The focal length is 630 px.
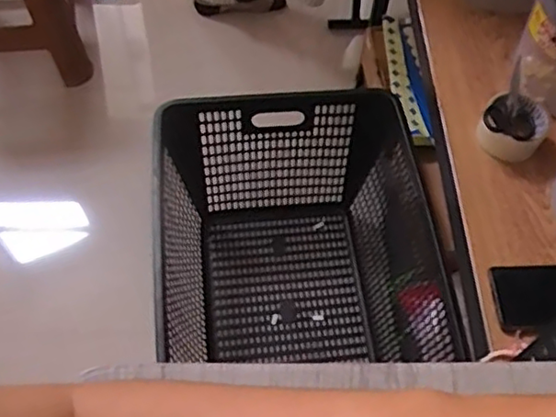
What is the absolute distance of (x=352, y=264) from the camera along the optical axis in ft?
4.497

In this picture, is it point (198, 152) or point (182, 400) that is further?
point (198, 152)

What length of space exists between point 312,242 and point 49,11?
791 mm

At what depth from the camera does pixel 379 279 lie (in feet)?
4.265

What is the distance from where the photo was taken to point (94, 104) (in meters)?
1.677

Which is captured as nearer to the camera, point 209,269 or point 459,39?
point 459,39

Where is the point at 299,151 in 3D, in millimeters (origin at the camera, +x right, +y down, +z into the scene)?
(44, -118, 1282)

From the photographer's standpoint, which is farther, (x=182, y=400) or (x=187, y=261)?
(x=187, y=261)

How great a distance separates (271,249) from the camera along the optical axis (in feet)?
4.489

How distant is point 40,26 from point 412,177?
911 mm

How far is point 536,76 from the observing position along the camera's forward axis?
94.2 cm

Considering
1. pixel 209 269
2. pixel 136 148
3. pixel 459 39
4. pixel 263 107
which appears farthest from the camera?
pixel 136 148

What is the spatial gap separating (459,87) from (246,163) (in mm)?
488

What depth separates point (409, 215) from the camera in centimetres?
118.2

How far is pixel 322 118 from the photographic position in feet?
3.987

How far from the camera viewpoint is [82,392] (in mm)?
330

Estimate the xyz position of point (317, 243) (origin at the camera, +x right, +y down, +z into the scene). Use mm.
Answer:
(88, 78, 1386)

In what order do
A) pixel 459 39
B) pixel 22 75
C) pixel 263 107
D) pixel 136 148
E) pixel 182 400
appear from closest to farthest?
pixel 182 400 → pixel 459 39 → pixel 263 107 → pixel 22 75 → pixel 136 148

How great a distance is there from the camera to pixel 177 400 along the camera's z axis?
0.325m

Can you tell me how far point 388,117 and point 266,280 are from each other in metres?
0.425

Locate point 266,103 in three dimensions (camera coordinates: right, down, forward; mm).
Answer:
(-22, -196, 1171)

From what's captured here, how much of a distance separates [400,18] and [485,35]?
43.7cm

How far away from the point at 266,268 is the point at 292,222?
12.6cm
